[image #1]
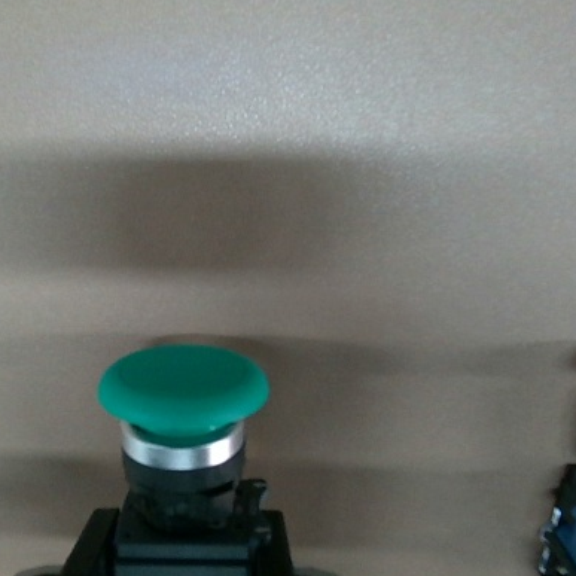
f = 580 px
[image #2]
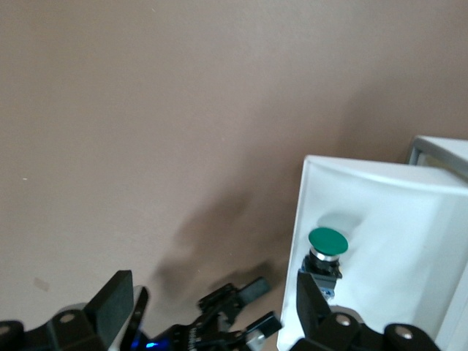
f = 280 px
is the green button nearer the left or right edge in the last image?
right
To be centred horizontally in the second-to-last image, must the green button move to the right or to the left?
right
